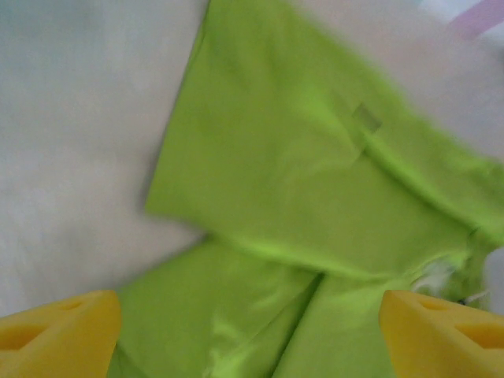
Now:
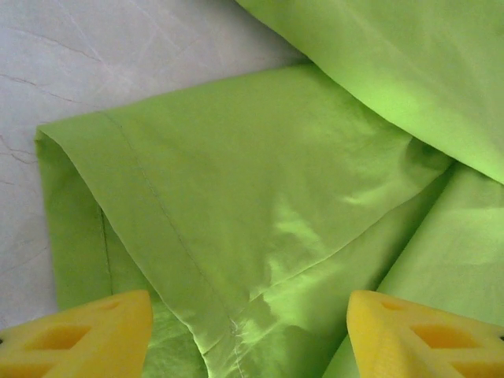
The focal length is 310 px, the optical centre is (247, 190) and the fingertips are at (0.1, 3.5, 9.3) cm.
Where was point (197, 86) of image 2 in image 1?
[159, 266]
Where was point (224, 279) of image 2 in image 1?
[187, 368]
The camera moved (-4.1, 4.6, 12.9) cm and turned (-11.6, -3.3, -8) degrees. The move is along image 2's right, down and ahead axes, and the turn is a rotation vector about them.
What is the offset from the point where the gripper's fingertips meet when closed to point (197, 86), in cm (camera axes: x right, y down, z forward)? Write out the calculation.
Match in image 1: (159, 266)
Lens distortion: small
With the camera's turn undone = (159, 266) rotated by (11.6, 3.3, 8) degrees = (175, 190)
Parallax in y = 190 - 86 = 104 px
Pixels from centre = 190 - 190 = 0 px
Depth = (focal length · move down - pixels from centre · move ahead) / parallax = (310 · 4.6 - 0 · 12.9) / 104 = (1426 - 0) / 104 = 1426 / 104 = 13.7 cm
Right of the camera = (x - centre x) · depth / focal length = (197 - 247) · 13.7 / 310 = -2.2 cm
Down from the camera = (y - centre y) · depth / focal length = (86 - 190) · 13.7 / 310 = -4.6 cm
From the fingertips = (right, down, depth) - fingertips = (-2.2, -4.6, 13.7) - (0.1, 3.5, 9.3) = (-2.3, -8.1, 4.4) cm
Would the fingertips close on that exact spot? no
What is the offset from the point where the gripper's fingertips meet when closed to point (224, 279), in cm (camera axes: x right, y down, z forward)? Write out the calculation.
Match in image 1: (187, 368)
Lens distortion: too large to triangulate
Depth ≈ 13.3 cm
Right of the camera = (x - centre x) · depth / focal length = (224 - 247) · 13.3 / 310 = -1.0 cm
Down from the camera = (y - centre y) · depth / focal length = (279 - 190) · 13.3 / 310 = 3.8 cm
From the fingertips = (right, down, depth) - fingertips = (-1.0, 3.8, 13.3) - (0.1, 3.5, 9.3) = (-1.1, 0.3, 4.0) cm
Would the fingertips close on that exact spot? no
